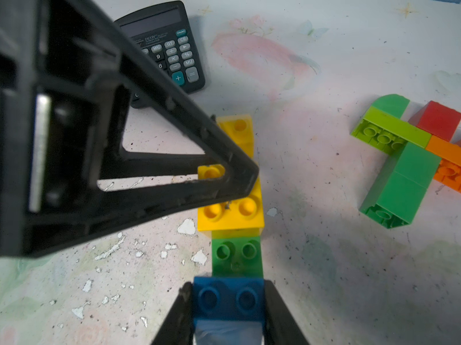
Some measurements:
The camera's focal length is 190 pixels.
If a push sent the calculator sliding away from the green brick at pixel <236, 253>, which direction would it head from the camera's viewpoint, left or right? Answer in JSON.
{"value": "left"}
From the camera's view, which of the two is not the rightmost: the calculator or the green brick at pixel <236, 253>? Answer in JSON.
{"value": "the calculator"}
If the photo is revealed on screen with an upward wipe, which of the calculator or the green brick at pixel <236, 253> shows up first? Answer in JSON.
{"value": "the green brick"}
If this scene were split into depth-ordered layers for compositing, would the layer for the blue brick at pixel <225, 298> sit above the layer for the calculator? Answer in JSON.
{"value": "yes"}
